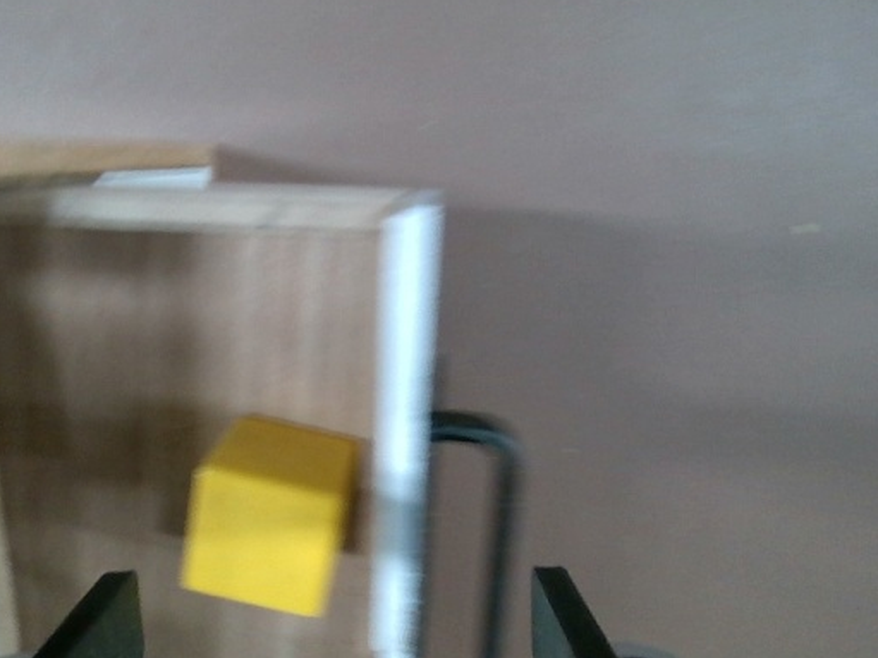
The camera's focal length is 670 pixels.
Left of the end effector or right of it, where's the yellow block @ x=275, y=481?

Left

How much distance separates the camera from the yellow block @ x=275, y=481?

204 mm

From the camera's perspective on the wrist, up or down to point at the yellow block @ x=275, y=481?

Up

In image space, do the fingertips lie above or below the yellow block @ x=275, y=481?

Below

